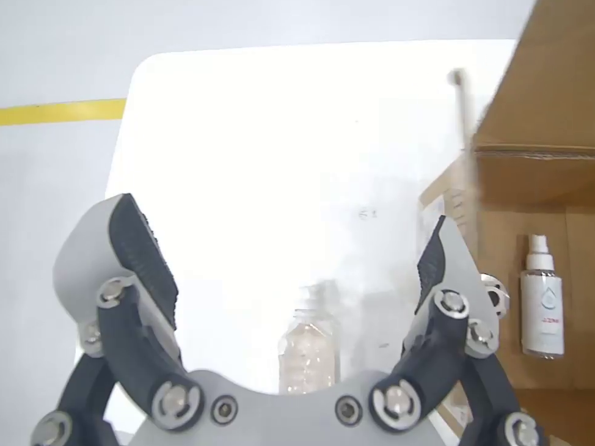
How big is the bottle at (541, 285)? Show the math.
Physical size ≈ 14.1 cm
Edges: (540, 235), (543, 357)
Apparent size = sqrt((543 - 540)^2 + (357 - 235)^2) = 122 px
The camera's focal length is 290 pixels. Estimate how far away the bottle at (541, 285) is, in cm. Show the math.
Distance from the camera = focal length * physical size / apparent size = 290 * 14.1 / 122 = 33.5 cm
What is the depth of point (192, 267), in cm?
41.1
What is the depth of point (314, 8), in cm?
127.7
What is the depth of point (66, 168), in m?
1.22
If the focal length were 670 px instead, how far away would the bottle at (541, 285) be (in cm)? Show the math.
Distance from the camera = focal length * physical size / apparent size = 670 * 14.1 / 122 = 77.4 cm
